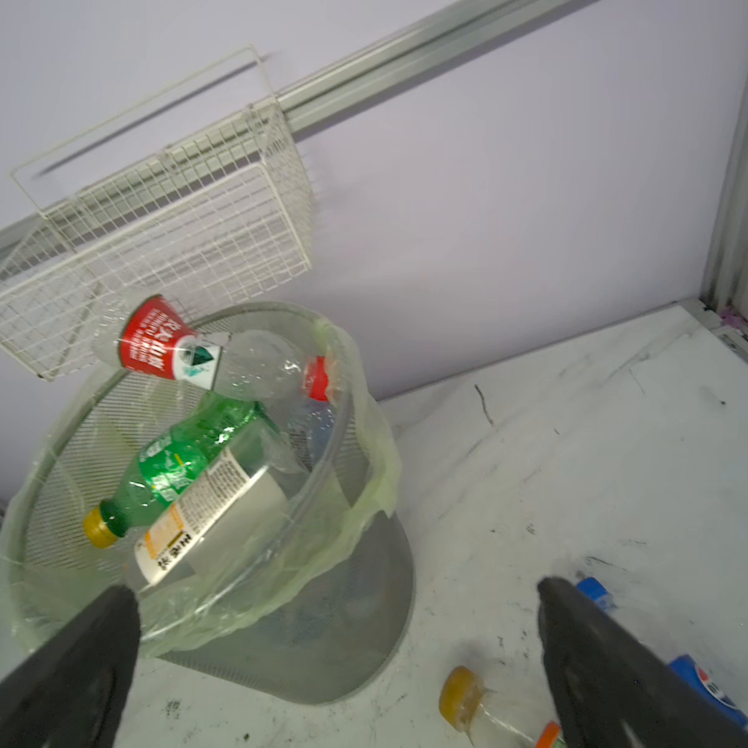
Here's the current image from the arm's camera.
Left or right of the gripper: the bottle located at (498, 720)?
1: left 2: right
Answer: 2: right
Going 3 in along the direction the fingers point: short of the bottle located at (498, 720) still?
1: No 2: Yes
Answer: 2: Yes
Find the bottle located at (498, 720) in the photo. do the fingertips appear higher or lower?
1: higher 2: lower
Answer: 1: higher
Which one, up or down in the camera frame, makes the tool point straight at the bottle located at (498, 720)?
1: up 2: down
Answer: 2: down
